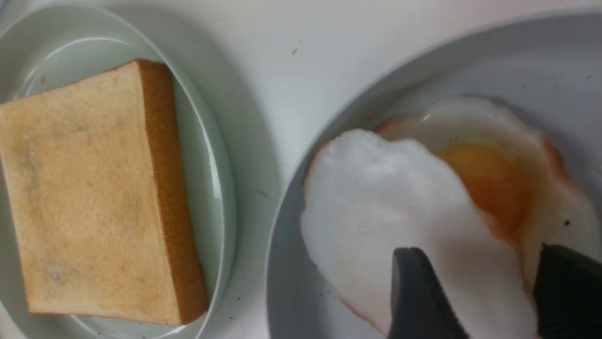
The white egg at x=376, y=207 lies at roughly thirteen centimetres from the camera.
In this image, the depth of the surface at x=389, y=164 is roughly thirteen centimetres.
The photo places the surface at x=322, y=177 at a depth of fourteen centimetres.
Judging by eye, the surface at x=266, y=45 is eighteen centimetres from the camera.
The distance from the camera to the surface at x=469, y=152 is fourteen centimetres.
